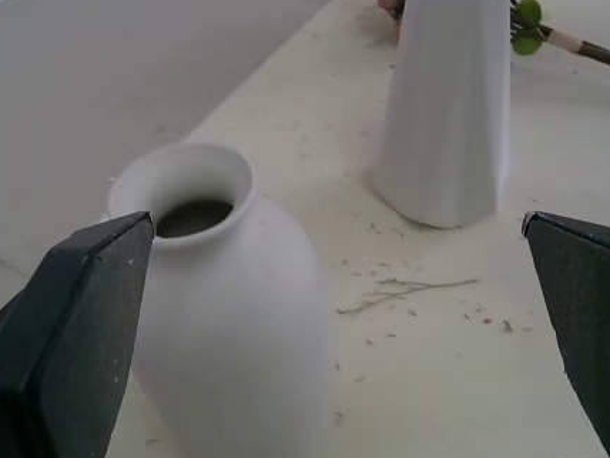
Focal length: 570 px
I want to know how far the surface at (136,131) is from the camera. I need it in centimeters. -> 43.2 cm, roughly.
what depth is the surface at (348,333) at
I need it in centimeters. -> The surface at (348,333) sits about 29.0 cm away.
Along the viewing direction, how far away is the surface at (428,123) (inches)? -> Roughly 11.2 in.
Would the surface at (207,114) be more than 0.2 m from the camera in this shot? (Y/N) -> Y
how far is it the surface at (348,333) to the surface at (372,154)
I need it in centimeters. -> Straight line: 14.1 cm.
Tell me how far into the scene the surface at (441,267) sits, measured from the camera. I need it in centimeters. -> 31.2 cm or so.
